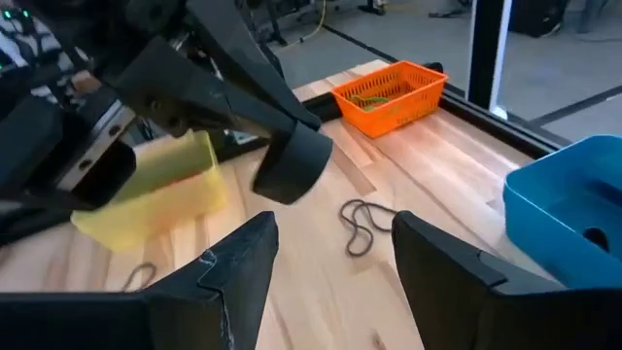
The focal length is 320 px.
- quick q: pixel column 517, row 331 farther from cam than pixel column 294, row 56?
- nope
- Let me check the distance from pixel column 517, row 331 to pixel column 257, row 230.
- 6.1 centimeters
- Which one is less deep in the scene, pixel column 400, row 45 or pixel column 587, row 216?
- pixel column 587, row 216
